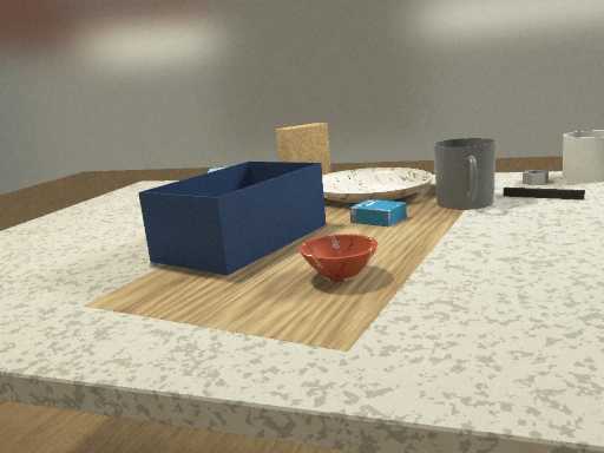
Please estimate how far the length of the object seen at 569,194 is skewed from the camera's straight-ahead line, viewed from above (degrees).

56

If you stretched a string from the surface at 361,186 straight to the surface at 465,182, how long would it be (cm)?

26.7

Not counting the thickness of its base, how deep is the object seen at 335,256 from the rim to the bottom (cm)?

3.2

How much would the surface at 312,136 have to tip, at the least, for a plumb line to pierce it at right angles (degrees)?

90

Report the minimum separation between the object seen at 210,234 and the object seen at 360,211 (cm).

3.8

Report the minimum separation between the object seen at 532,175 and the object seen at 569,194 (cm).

7.9

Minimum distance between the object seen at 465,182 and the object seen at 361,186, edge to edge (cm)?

2.6

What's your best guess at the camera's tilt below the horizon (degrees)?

16

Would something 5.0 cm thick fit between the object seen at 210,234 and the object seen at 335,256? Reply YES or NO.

YES

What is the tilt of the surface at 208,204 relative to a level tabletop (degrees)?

90

